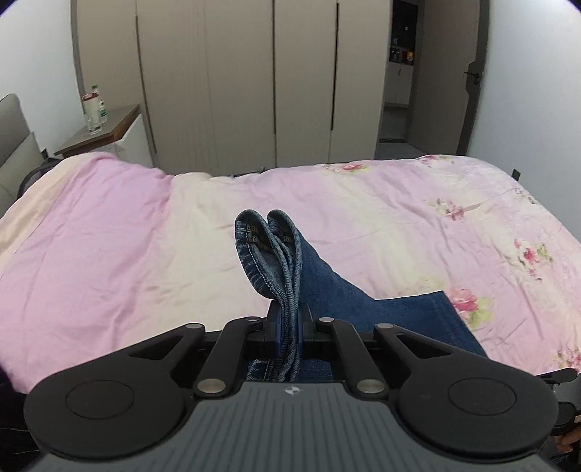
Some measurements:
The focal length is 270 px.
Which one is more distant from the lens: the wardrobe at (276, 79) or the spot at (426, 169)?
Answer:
The farther one is the wardrobe at (276, 79).
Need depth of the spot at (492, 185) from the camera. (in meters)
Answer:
Approximately 0.908 meters.
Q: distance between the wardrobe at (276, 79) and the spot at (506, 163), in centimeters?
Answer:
It's about 216.6 centimeters.
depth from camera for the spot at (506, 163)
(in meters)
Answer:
That's 1.905 meters.
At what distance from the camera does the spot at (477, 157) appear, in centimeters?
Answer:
Roughly 225.4 centimeters from the viewpoint.
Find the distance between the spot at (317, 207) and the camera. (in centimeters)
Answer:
The spot at (317, 207) sits about 70.4 centimeters away.
